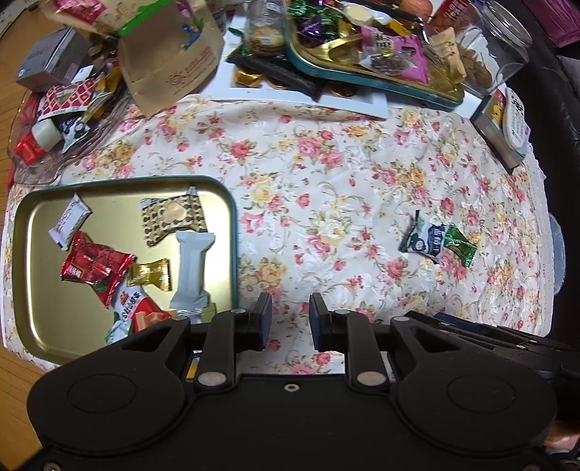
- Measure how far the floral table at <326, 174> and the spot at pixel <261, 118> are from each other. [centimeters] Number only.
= 10.3
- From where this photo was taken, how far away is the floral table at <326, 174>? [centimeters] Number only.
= 30.9
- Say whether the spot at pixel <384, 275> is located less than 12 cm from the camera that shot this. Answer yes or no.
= No.
